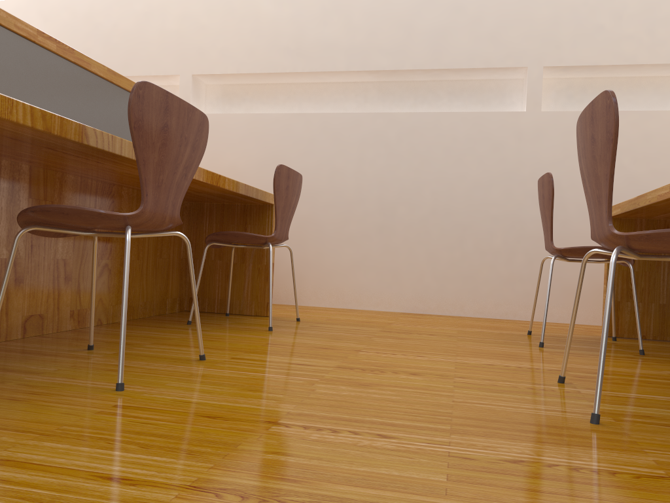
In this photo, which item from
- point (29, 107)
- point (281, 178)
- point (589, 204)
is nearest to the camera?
point (29, 107)

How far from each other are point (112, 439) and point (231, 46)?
329 centimetres

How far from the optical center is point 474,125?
11.2 ft

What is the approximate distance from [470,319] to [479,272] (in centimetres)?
32

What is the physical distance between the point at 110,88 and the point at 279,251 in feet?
5.18

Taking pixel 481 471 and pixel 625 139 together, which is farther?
pixel 625 139

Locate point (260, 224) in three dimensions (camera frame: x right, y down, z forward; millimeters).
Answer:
(-373, -135, 2887)

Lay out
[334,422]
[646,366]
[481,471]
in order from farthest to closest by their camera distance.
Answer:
[646,366] → [334,422] → [481,471]

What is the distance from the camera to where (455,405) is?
1259 mm

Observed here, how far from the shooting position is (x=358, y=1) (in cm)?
359

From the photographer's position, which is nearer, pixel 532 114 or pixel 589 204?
pixel 589 204

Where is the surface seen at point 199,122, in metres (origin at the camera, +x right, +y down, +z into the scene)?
(-0.36, -0.35, 1.56)

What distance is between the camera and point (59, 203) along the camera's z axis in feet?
6.60

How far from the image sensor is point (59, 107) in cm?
206

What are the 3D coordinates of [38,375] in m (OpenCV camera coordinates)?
(-0.69, 0.29, 1.36)

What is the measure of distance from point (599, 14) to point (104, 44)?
315 centimetres

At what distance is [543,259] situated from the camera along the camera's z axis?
258 centimetres

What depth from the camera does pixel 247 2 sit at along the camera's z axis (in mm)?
3746

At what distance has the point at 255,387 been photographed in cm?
134

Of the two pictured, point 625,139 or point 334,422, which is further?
point 625,139

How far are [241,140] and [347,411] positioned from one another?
2840mm

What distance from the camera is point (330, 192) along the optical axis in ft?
11.8

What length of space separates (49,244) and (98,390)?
0.92 meters
